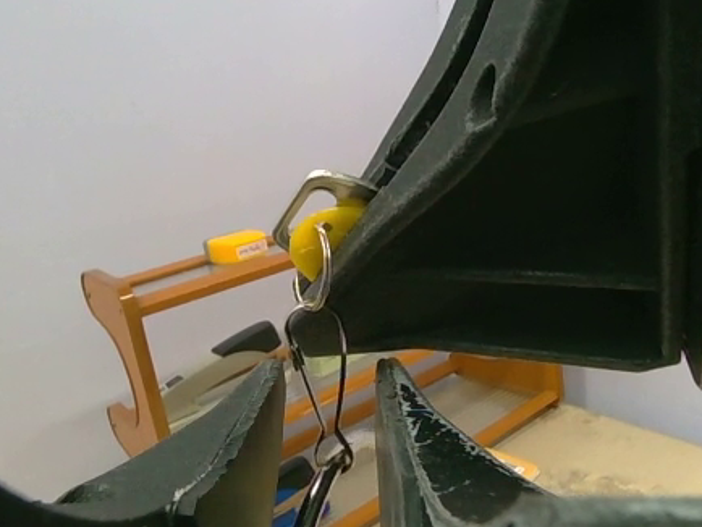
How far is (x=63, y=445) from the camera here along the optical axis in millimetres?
629

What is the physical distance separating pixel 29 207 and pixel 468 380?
60.0 cm

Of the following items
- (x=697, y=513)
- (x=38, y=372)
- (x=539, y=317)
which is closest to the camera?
(x=697, y=513)

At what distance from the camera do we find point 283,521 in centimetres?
62.0

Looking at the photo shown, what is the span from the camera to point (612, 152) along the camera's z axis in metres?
0.100

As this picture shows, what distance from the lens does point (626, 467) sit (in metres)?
0.649

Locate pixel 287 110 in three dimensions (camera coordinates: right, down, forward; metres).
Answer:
(-0.075, -0.179, 0.743)

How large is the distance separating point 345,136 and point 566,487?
47.8cm

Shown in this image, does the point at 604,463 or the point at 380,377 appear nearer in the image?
the point at 380,377

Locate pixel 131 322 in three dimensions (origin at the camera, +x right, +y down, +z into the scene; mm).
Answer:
(-156, 42, 451)

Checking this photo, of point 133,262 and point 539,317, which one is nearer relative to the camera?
point 539,317

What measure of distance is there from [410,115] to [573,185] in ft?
0.107

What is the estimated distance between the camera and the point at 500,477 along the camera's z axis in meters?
0.079

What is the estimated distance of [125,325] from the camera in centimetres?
45.5

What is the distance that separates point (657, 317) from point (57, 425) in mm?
638

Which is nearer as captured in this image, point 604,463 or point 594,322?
point 594,322

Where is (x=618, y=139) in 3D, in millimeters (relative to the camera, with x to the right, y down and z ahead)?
(42, -19, 98)

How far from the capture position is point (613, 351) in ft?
0.392

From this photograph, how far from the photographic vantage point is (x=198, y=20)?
0.671 metres

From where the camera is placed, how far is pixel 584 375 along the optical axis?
0.814 meters

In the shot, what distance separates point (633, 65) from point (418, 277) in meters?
0.058

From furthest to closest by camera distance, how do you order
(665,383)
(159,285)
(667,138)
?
(665,383) > (159,285) > (667,138)

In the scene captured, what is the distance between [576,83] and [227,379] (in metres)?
0.544
